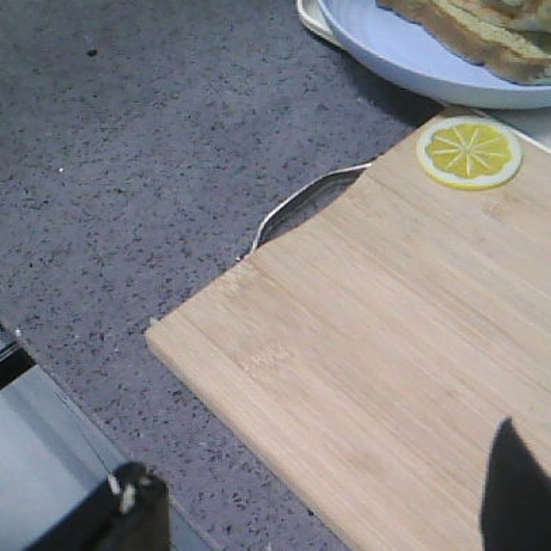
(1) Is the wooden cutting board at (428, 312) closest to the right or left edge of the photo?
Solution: Right.
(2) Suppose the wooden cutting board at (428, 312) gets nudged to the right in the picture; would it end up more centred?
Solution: No.
